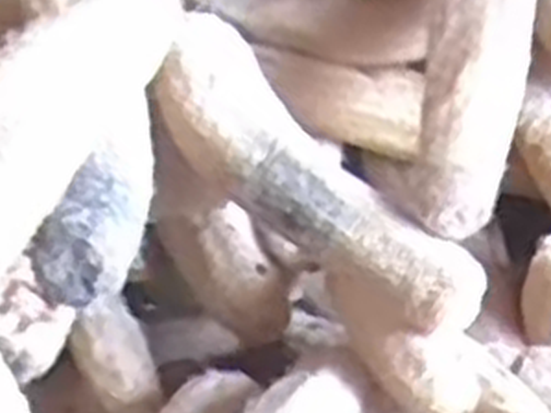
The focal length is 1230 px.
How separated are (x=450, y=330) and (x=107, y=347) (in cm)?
27.8

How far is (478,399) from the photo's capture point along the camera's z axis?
720 mm

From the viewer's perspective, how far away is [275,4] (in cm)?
96.7

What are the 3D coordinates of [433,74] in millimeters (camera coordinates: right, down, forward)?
(104, -87, 804)

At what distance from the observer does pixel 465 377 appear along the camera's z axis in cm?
72.9

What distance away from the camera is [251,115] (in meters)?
0.805

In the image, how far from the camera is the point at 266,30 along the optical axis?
971mm

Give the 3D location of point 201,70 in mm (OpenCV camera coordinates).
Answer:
(-47, -88, 818)

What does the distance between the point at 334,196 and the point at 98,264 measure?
0.193 meters

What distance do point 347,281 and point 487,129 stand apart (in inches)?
5.09

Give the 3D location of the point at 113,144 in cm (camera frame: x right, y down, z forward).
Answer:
(-9.1, -3.5, 72.2)

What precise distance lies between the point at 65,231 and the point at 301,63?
0.395 meters

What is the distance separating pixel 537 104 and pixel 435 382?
1.101 ft

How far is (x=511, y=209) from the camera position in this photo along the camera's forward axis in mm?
1099

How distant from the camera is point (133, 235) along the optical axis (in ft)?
2.184

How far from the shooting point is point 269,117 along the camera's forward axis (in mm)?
802

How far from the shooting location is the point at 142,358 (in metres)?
0.902
